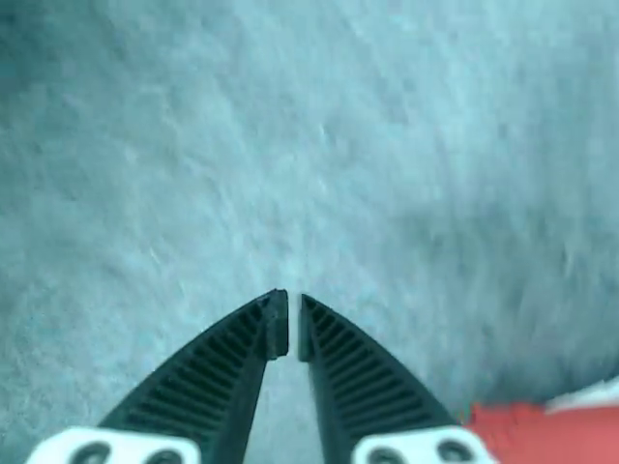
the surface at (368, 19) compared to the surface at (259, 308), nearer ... the surface at (259, 308)
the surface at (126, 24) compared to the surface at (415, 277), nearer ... the surface at (126, 24)
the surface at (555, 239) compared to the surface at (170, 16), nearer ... the surface at (170, 16)
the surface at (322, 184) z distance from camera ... 19.8 centimeters
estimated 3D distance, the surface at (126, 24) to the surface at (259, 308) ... 13.2 centimeters
